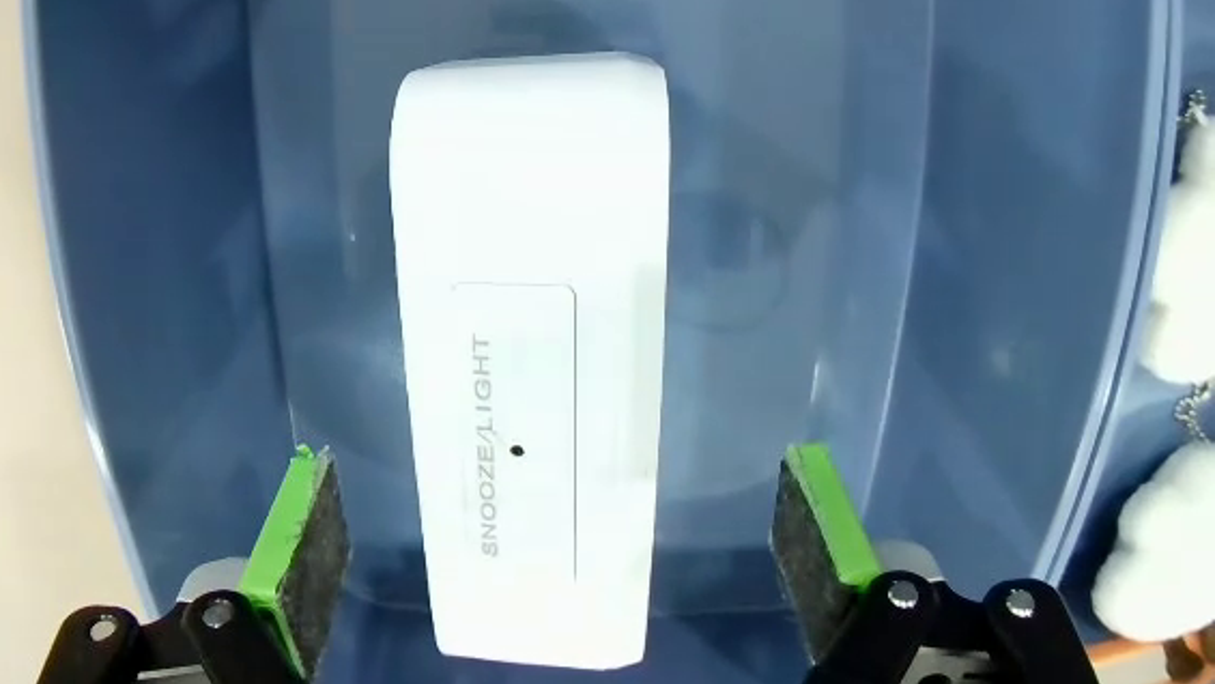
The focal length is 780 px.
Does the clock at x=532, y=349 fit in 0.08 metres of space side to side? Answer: Yes.
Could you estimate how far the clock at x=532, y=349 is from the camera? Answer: 13.3 centimetres.
